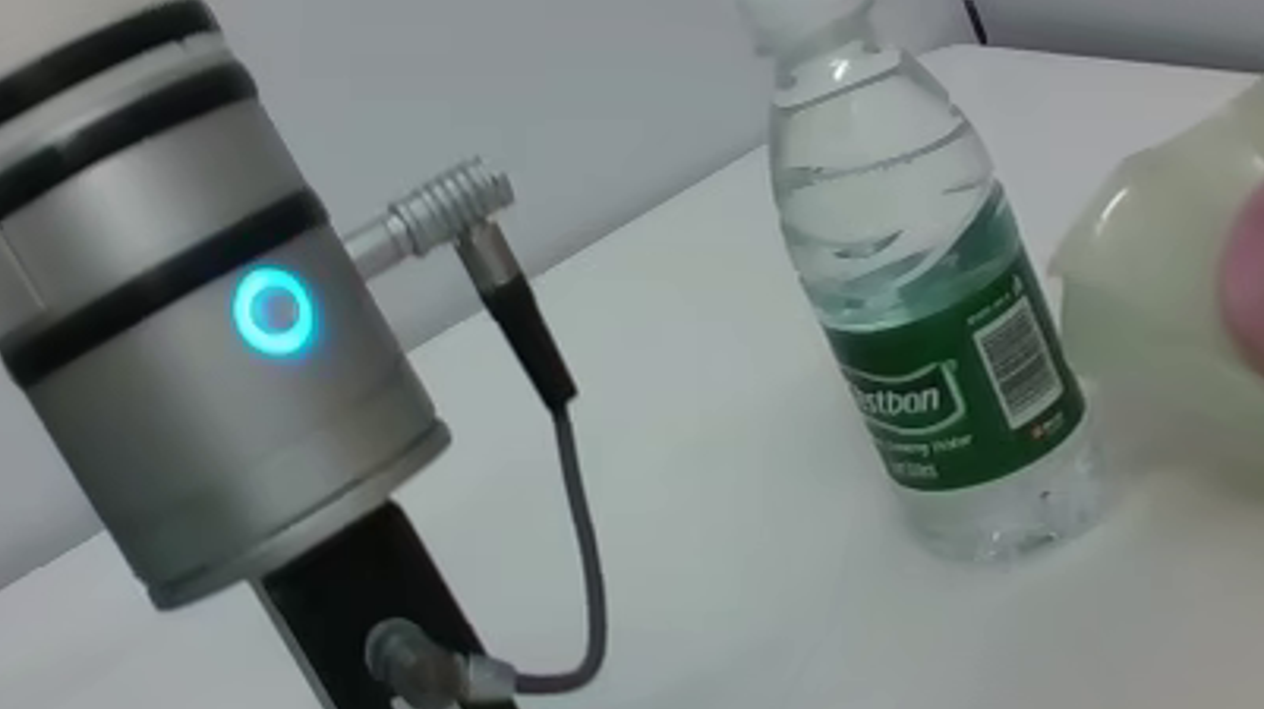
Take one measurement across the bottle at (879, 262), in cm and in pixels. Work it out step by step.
Physical size ~ 5.8 cm
Edge pixels: (805, 292), (1010, 211)
Size in pixels = sqrt((1010 - 805)**2 + (292 - 211)**2) = 220 px
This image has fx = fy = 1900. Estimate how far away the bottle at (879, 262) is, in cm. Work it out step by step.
Distance = focal length * physical size / size in pixels = 1900 * 5.8 / 220 = 50.1 cm
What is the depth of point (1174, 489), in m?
0.537
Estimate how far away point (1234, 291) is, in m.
0.550
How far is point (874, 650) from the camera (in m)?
0.533
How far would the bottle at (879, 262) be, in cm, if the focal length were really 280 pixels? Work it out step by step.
Distance = focal length * physical size / size in pixels = 280 * 5.8 / 220 = 7.4 cm
